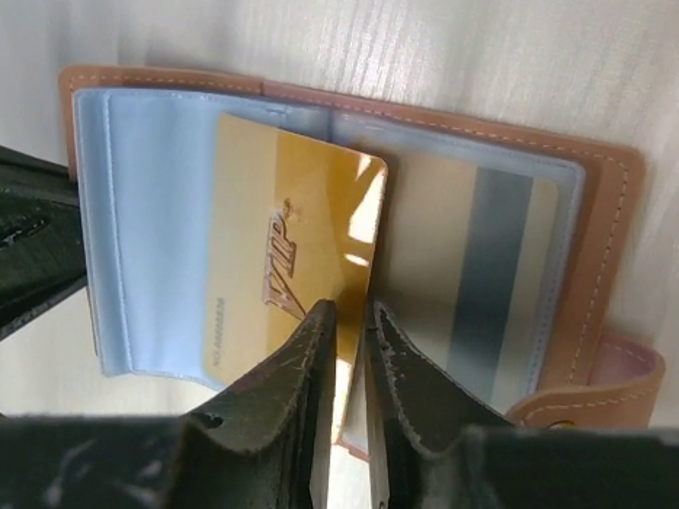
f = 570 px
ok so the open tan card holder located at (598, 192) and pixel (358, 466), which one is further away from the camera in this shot pixel (358, 466)
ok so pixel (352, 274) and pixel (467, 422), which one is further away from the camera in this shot pixel (352, 274)
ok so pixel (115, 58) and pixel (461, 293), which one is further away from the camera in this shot pixel (115, 58)
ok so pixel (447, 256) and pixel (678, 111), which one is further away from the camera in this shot pixel (447, 256)
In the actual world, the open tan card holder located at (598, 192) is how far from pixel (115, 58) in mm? 156mm
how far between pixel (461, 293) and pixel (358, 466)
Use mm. 72mm
